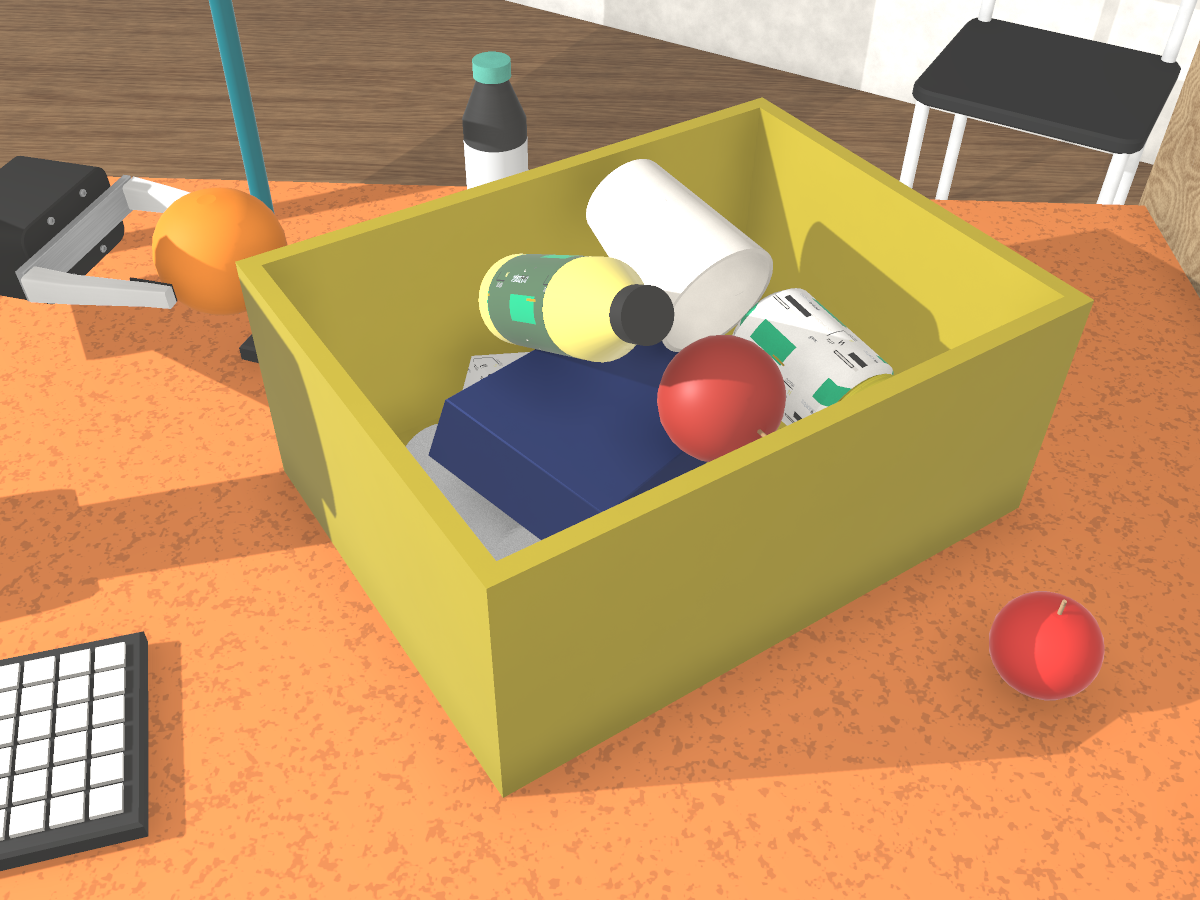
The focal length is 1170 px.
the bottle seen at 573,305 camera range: 0.605 meters.
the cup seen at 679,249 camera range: 0.710 meters.
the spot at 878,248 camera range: 0.795 meters.
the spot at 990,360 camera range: 0.647 meters.
